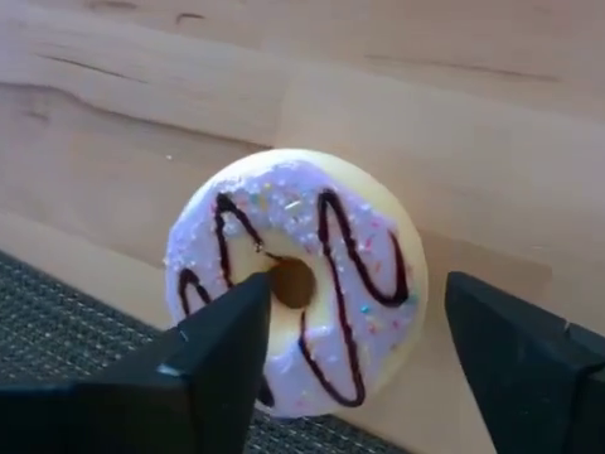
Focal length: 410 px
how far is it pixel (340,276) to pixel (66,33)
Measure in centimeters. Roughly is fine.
Somewhere around 15 centimeters.
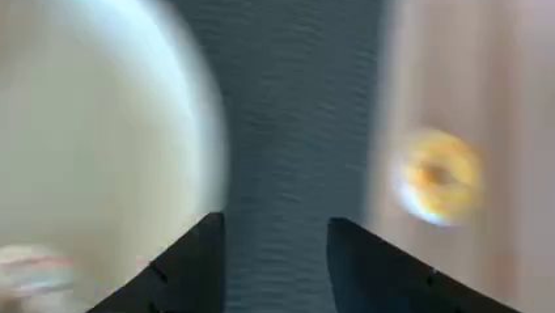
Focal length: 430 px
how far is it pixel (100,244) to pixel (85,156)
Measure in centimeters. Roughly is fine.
Somewhere around 4 centimeters.
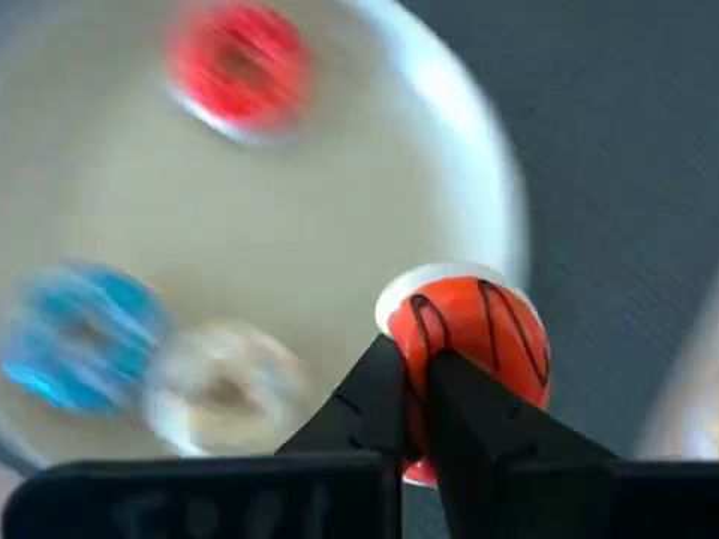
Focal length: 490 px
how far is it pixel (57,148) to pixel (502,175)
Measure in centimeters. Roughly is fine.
Somewhere around 17 centimeters.
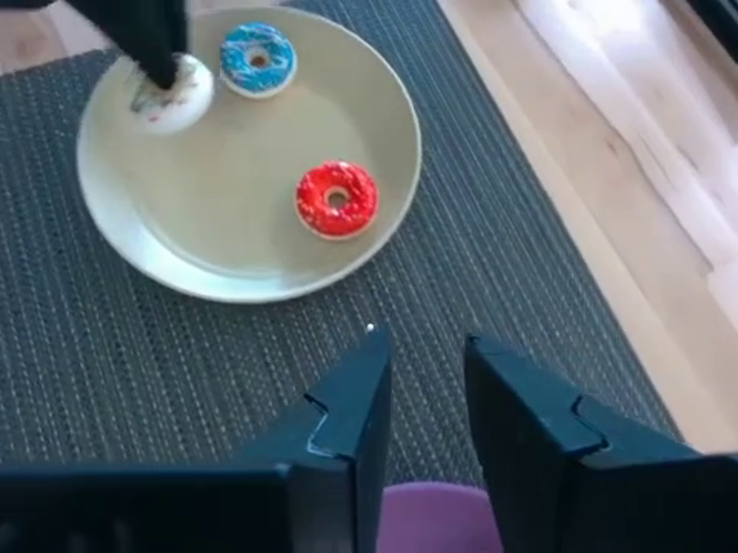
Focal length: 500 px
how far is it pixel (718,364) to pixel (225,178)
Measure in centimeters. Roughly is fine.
Somewhere around 33 centimeters.
